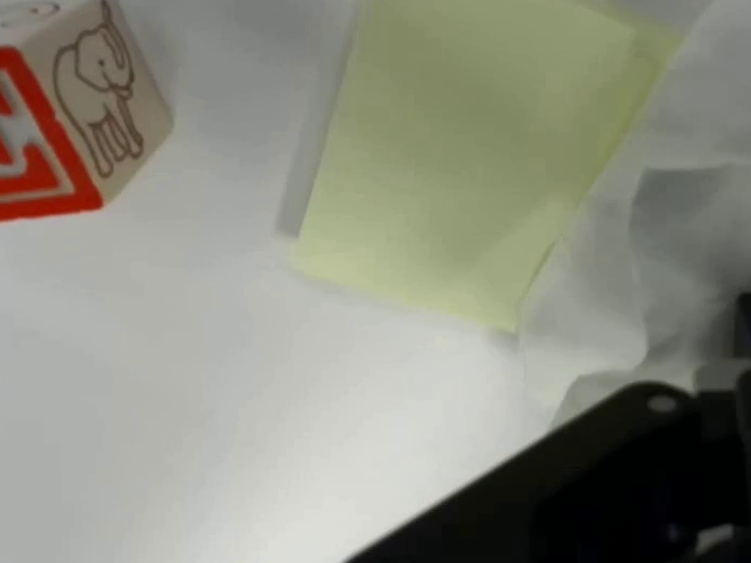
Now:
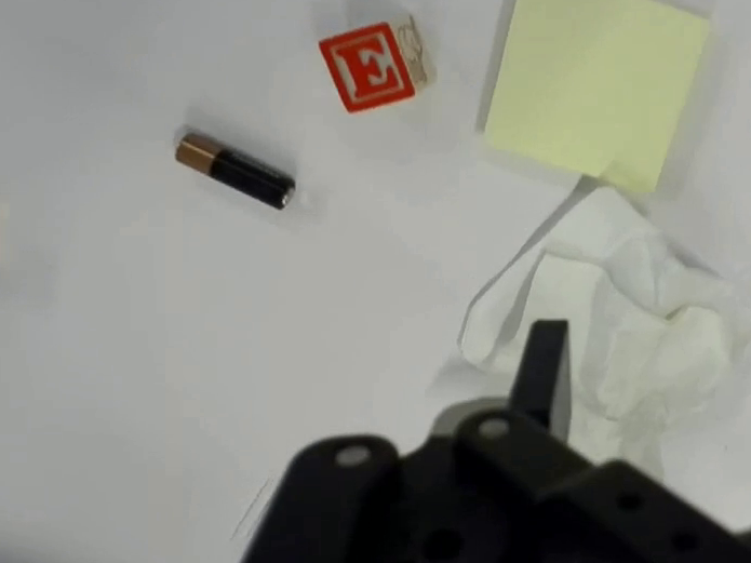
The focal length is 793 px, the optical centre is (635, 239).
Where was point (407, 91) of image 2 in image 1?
[83, 196]
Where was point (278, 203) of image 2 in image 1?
out of view
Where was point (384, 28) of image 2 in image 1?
[10, 60]
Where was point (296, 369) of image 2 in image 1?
out of view
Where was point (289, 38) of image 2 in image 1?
out of view
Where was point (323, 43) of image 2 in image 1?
out of view
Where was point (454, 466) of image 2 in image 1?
on the gripper
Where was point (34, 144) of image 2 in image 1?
out of view
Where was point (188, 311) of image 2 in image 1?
out of view
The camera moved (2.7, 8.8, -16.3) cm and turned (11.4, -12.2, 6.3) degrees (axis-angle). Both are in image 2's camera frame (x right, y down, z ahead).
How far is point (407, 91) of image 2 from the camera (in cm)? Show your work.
In image 1: (83, 196)
Lens distortion: small
Corrected for the turn = (83, 196) rotated by (-11.4, 12.2, -6.3) degrees = (305, 397)
Parallax in y = 397 - 91 = 306 px
Pixels from centre = 397 - 239 = 158 px
Depth = (focal length * move down - pixels from centre * move ahead) / parallax = (793 * 8.8 - 158 * (-16.3)) / 306 = (6978.4 - (-2575.4)) / 306 = 9553.8 / 306 = 31.2 cm
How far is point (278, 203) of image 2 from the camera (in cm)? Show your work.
In image 1: out of view, so can't triangulate
Depth by eye ~ 35.1 cm
